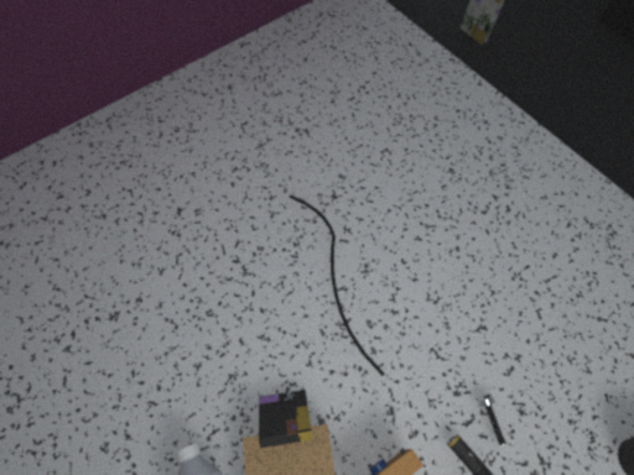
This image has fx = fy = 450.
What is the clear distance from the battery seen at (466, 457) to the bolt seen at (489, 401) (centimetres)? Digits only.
3.3
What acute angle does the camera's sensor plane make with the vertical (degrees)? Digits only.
64
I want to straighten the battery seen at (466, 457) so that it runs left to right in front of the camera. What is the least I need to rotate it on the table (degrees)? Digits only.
50
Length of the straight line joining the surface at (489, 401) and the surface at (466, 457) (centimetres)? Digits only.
8.2
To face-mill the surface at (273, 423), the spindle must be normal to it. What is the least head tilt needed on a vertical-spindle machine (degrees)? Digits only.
43
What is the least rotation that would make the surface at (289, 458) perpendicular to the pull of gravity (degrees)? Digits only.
0
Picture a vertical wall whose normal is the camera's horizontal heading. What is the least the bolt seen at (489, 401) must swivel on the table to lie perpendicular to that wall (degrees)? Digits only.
16
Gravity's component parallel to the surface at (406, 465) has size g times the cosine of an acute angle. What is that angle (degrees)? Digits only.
90
